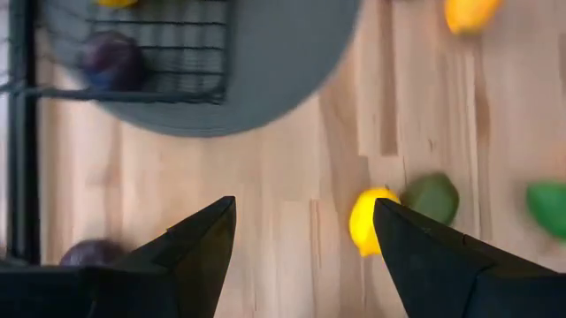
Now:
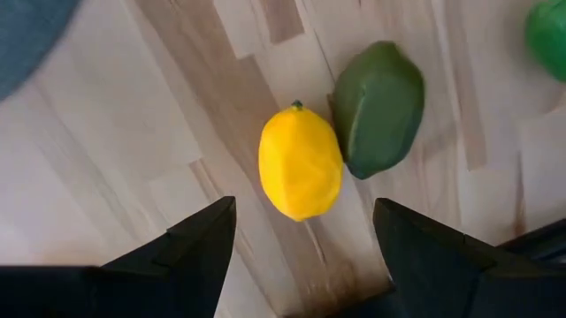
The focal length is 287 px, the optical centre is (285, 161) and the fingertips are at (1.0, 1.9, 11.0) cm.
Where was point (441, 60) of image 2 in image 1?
[472, 198]
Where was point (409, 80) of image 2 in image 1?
[450, 193]
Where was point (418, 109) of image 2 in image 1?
[452, 214]
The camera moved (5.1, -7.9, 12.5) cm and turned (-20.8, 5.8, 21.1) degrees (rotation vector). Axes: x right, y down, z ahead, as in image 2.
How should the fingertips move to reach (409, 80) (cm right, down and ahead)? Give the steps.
Same point in image 1: (450, 193)
Lens distortion: small
With the camera's turn undone = (450, 193) rotated by (20.8, -5.8, -21.1) degrees = (404, 32)
Shift in y = 32 − 80 = -48 px
Pixels from centre = 32 − 161 = -129 px
Depth = (focal length × move down − pixels from centre × move ahead) ÷ shift = (287 × (-7.9) − (-129) × 12.5) ÷ (-48) = (-2267.3 − (-1612.5)) ÷ (-48) = -654.8 ÷ (-48) = 13.6 cm
Right of the camera = (x − centre x) × depth ÷ focal length = (409 − 285) × 13.6 ÷ 287 = 5.9 cm
Down from the camera = (y − centre y) × depth ÷ focal length = (80 − 161) × 13.6 ÷ 287 = -3.8 cm
Offset = (right, down, depth) − fingertips = (5.9, -3.8, 13.6) − (1.0, 1.9, 11.0) = (4.9, -5.7, 2.6) cm
Would closing now pinch that exact spot? no
